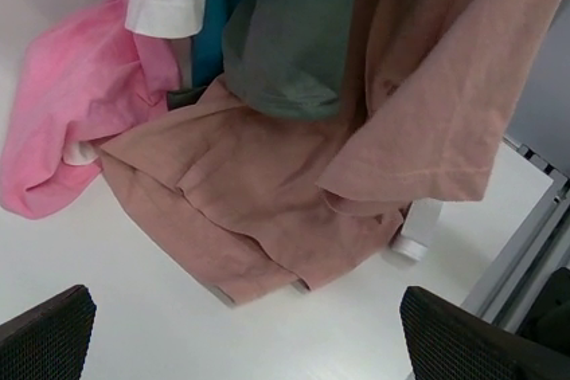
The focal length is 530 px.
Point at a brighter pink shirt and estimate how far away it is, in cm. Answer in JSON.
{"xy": [96, 81], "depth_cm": 43.7}
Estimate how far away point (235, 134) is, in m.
0.488
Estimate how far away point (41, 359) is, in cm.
11.5
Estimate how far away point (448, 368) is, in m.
0.119
